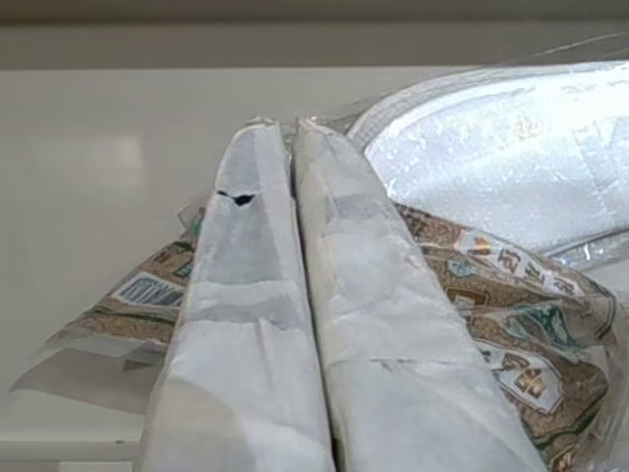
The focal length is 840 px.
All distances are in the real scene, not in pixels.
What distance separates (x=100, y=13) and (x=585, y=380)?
34.8cm

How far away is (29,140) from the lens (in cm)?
50.8

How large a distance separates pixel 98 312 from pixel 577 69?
321 mm

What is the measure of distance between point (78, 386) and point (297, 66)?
9.52 inches

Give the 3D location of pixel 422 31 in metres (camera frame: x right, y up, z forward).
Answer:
(0.070, 0.134, 0.553)

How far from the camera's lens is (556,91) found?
0.51m

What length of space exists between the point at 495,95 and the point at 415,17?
0.08 metres

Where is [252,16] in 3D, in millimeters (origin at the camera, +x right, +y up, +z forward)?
(-40, 141, 530)

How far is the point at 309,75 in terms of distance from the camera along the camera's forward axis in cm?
54.0

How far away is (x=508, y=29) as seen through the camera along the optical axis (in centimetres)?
55.9

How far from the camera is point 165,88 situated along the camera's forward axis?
0.53 m

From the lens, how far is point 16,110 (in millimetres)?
511

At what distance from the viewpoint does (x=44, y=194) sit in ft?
1.65

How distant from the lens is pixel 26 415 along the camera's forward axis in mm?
479

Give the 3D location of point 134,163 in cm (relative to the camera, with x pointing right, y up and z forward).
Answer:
(-11.2, 4.5, 51.5)

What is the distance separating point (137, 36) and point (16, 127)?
9.8cm

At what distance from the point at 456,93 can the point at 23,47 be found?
27.3cm

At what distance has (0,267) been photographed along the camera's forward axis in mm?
491
